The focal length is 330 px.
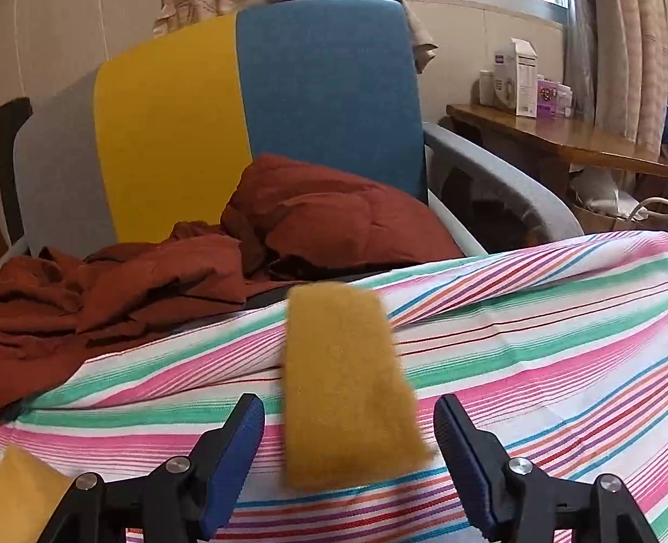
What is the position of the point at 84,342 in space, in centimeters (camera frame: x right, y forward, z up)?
(-18.6, 19.3, -4.6)

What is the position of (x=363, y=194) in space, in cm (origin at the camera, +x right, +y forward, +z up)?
(3.6, 41.0, 9.7)

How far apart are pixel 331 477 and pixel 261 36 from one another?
2.542 ft

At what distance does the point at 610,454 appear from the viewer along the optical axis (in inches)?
3.97

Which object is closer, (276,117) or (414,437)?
(414,437)

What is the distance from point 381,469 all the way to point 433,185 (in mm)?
1062

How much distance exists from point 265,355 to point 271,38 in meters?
0.694

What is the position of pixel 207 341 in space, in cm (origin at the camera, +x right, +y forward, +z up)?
(-7.7, 19.0, -4.1)

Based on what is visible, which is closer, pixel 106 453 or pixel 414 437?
pixel 414 437

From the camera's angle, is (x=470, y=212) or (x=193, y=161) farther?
(x=470, y=212)

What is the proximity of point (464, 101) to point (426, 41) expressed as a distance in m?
0.342

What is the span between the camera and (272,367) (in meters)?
0.179

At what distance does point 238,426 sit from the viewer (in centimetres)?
9.3

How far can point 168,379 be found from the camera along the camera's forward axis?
6.67 inches

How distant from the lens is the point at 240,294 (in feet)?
0.693

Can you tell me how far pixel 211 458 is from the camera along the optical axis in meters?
0.076

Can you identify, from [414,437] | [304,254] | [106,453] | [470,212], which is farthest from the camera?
[470,212]

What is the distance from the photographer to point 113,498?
58 mm

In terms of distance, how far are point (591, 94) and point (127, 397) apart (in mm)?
1441

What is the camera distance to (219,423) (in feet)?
0.497

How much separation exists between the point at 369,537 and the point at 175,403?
0.413ft

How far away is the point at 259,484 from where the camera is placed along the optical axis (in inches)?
4.87

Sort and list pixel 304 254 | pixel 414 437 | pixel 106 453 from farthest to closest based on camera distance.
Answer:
pixel 304 254, pixel 106 453, pixel 414 437
